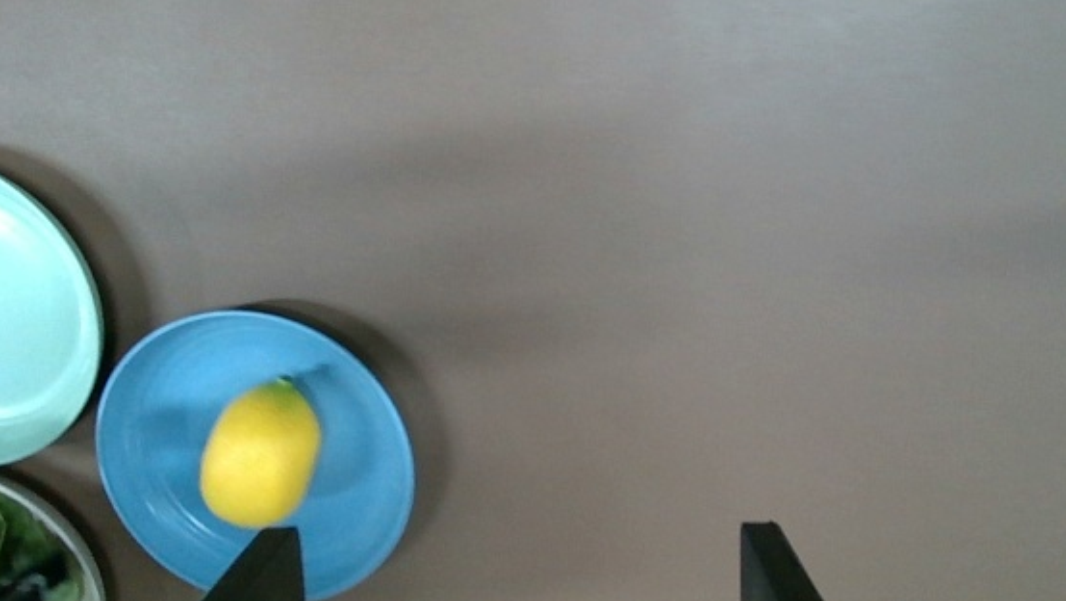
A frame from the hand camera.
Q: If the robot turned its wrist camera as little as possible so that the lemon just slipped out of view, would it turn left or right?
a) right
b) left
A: a
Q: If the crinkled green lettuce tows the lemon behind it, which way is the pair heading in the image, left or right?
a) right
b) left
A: b
